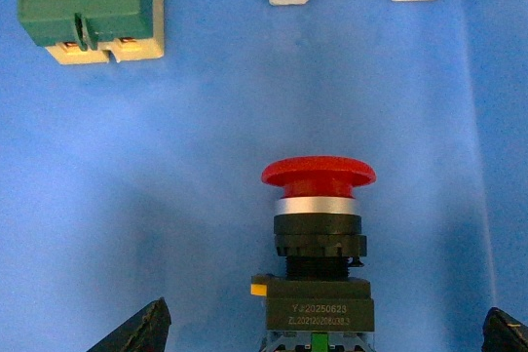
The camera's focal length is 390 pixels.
Operator: Would telling the robot to swing its gripper leftward in the camera frame send it toward it or away from it, with respect to the green-and-cream block @ x=92, y=22? Answer in JSON.
Robot: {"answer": "toward it"}
Operator: After swapping the green-and-cream block @ x=92, y=22 with the button @ x=317, y=276, is the green-and-cream block @ x=92, y=22 on the left or right side of the button @ x=317, y=276, as seen by the camera? Answer in JSON.
Robot: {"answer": "right"}
